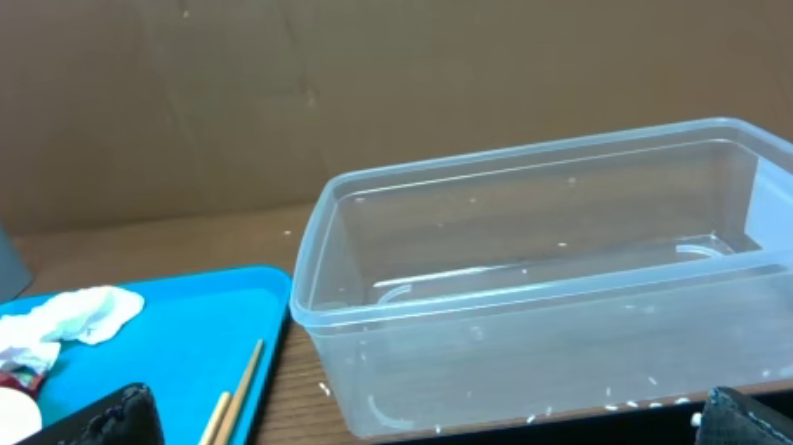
[request] In the eye-in-hand camera, how far vertically is the wooden chopstick seen at [228, 423] from the gripper's approach line in cm?
[reply] Go 19.1 cm down.
[request] How far forward must the end effector still travel before its fingertips come level with the wooden chopstick seen at [228, 423] in cm?
[reply] The wooden chopstick seen at [228, 423] is 18.6 cm ahead.
[request] The wooden chopstick seen at [228, 423], left of the hand or right of it?
[reply] Easy: left.
